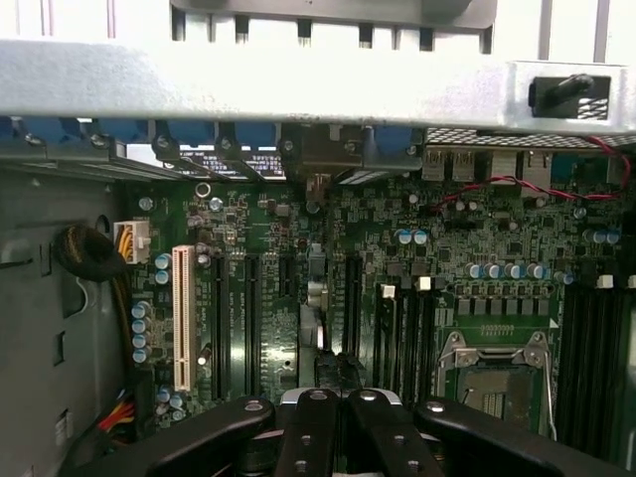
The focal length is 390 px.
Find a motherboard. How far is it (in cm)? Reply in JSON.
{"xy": [453, 293], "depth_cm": 24.9}
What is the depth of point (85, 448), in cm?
18.5
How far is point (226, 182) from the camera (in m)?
0.235
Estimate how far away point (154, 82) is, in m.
0.085
